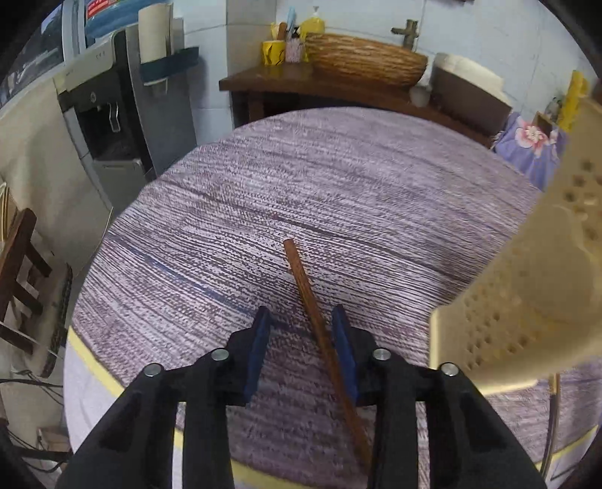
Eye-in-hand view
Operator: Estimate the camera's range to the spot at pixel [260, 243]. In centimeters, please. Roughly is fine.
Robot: Around 16 cm
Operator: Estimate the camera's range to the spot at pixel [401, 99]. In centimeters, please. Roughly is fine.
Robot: Around 44 cm
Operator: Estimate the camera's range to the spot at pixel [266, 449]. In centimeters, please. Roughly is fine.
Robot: Around 9 cm
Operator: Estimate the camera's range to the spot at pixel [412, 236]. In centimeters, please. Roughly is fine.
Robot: Around 17 cm
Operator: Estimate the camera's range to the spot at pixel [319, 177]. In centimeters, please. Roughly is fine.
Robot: Around 21 cm
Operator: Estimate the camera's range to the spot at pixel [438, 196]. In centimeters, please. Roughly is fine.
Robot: Around 21 cm
